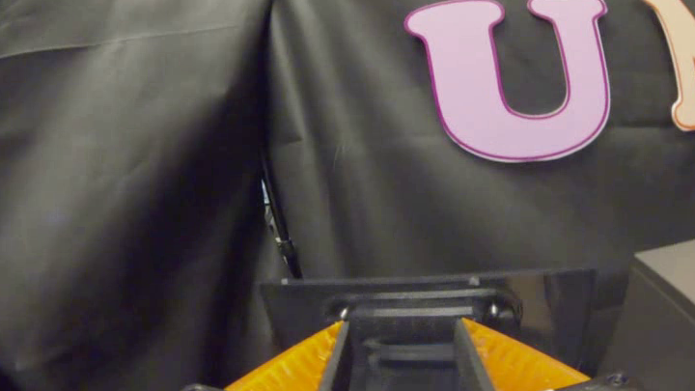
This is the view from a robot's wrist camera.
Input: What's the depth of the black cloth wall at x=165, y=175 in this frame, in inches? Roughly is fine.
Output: Roughly 13 in from the viewpoint.
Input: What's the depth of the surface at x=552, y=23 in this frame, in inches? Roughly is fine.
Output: Roughly 8 in from the viewpoint.
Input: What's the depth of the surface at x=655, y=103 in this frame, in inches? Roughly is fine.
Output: Roughly 7 in from the viewpoint.
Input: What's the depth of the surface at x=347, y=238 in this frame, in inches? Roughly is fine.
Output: Roughly 14 in from the viewpoint.
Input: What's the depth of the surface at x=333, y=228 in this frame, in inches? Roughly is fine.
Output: Roughly 14 in from the viewpoint.
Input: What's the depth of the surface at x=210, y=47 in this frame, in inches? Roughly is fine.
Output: Roughly 13 in from the viewpoint.
